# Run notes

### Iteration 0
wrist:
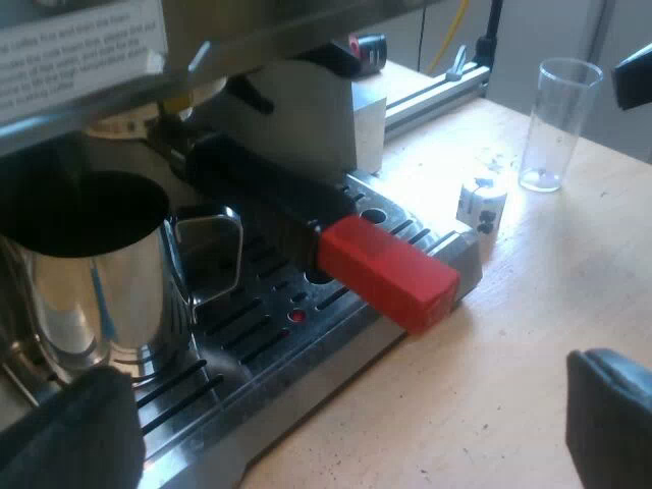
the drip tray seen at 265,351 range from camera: 13.7 inches.
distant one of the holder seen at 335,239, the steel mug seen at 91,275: The steel mug.
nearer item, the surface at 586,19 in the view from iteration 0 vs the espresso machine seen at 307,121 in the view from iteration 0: The espresso machine seen at 307,121 in the view from iteration 0.
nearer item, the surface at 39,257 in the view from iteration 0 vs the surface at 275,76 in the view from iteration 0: The surface at 39,257 in the view from iteration 0.

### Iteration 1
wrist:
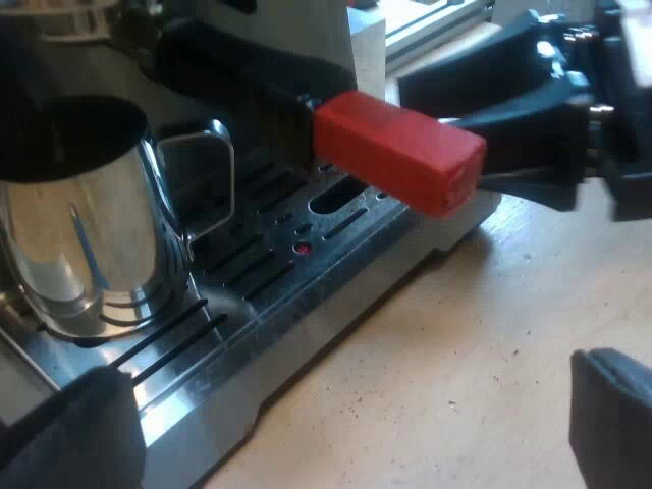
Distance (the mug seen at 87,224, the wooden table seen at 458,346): 8.4 inches.
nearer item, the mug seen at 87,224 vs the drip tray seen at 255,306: The mug.
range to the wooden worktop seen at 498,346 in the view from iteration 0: 17.2 inches.
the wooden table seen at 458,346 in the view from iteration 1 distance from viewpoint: 14.1 inches.
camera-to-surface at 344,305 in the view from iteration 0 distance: 15.1 inches.
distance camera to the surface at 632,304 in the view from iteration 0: 18.9 inches.
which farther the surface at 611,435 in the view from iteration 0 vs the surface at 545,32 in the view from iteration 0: The surface at 545,32 in the view from iteration 0.
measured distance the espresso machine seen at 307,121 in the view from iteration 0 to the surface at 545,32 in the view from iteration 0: 37.8 inches.
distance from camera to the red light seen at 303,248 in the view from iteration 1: 13.6 inches.
